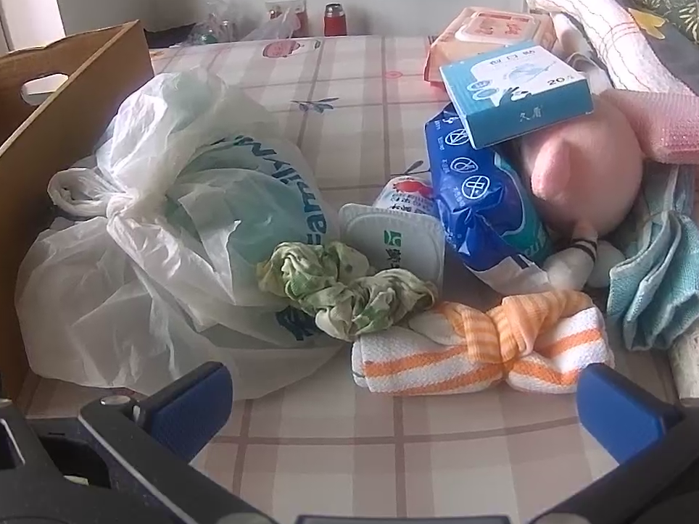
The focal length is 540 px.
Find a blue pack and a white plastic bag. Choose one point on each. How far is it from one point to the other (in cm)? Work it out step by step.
Blue pack: at (494, 229), depth ≈ 24.7 cm
White plastic bag: at (135, 294), depth ≈ 23.5 cm
Difference in the image plane ≈ 17.1 cm
Depth difference = 24.7 − 23.5 = 1.2 cm
Distance = √(difference in the image plane² + depth difference²) = √(17.1² + 1.2²) = 17.1 cm
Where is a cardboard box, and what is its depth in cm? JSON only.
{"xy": [505, 91], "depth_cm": 26.0}
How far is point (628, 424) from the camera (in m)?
0.098
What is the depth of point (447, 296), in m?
0.270
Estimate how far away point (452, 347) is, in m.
0.236
